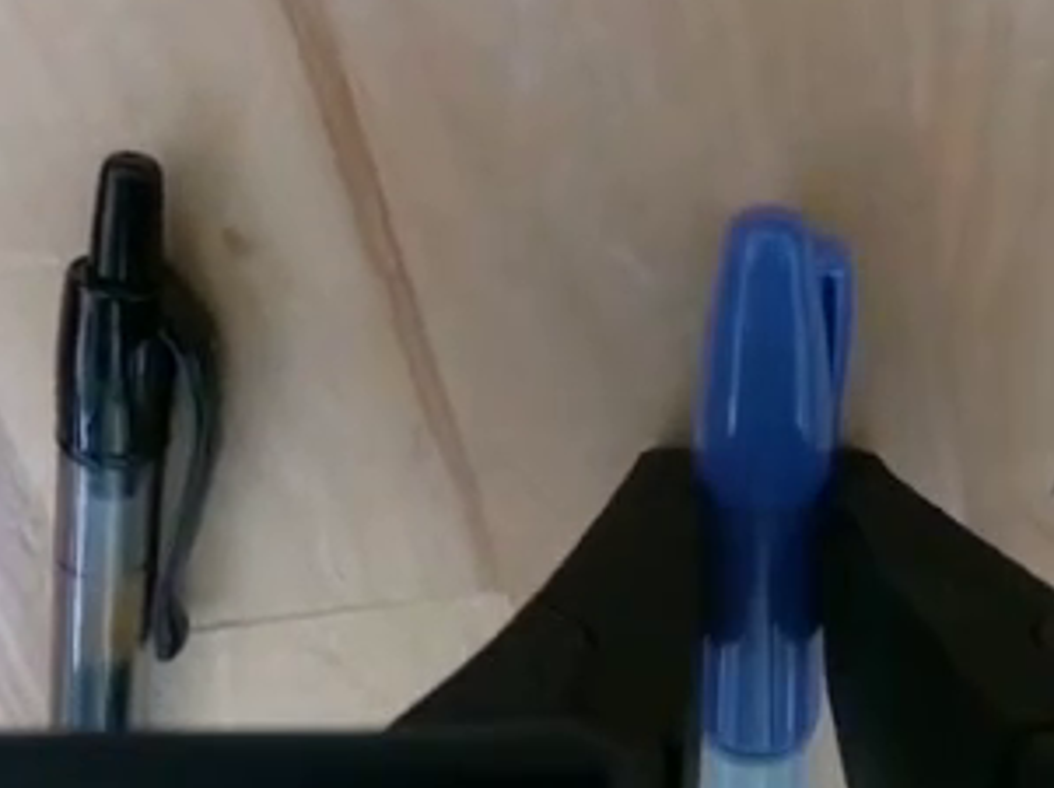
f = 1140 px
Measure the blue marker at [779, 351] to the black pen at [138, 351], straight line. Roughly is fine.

6 cm

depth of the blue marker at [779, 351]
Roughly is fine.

9 cm

